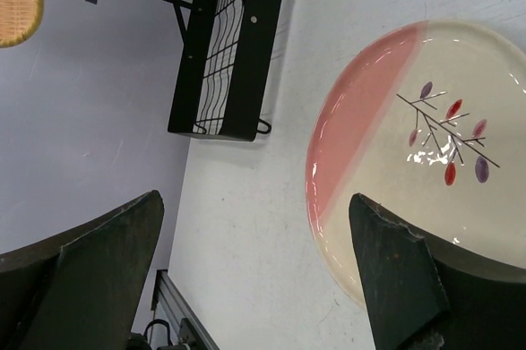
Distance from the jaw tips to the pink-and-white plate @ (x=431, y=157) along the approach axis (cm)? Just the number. 6.7
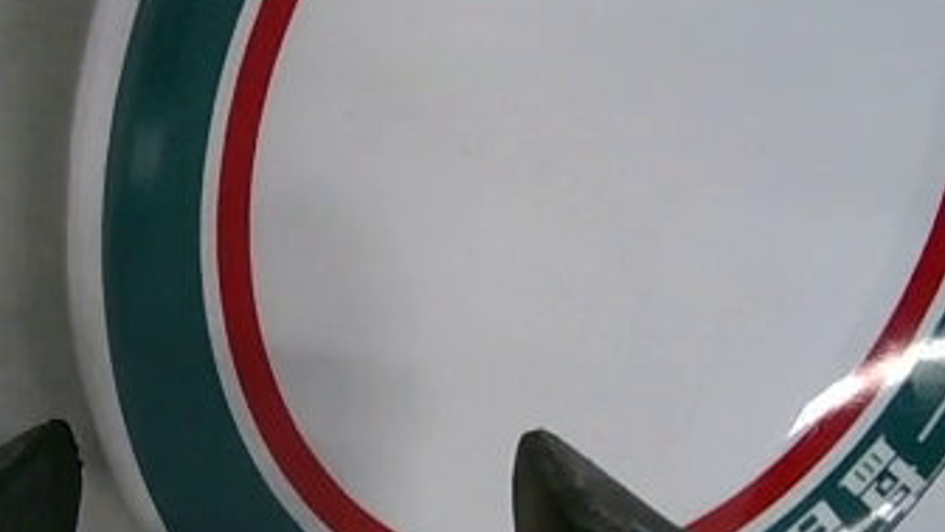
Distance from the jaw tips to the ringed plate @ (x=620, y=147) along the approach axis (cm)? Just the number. 6.5
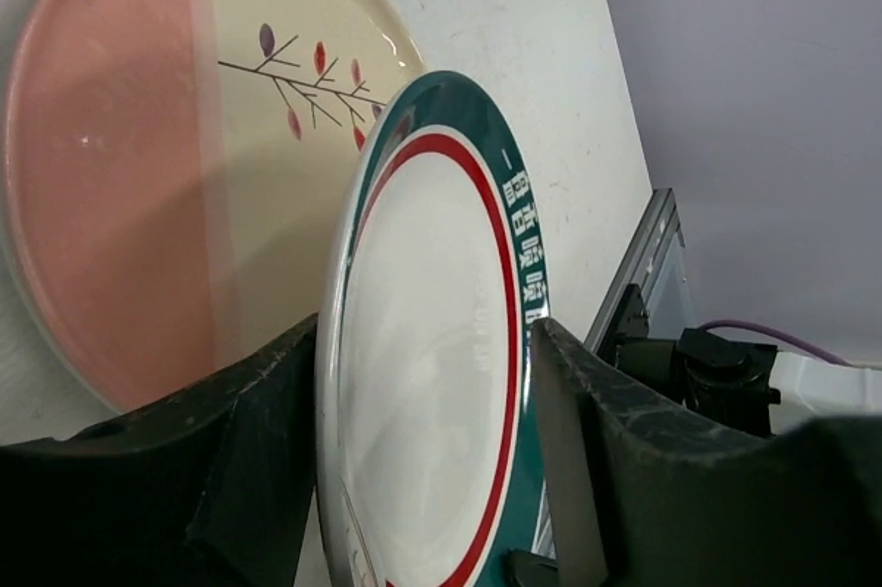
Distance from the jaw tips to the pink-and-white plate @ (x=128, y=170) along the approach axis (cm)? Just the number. 5.5
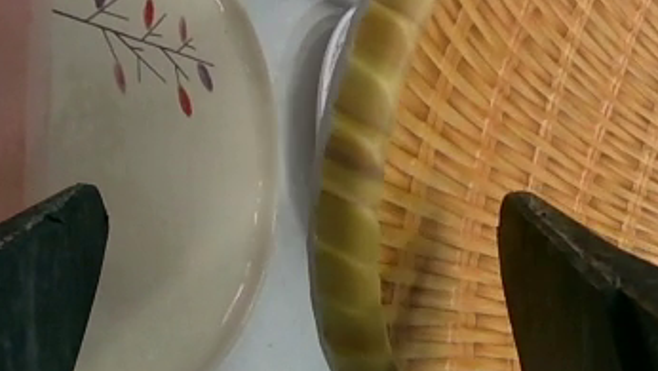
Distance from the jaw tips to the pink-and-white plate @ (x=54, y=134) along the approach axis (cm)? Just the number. 8.1
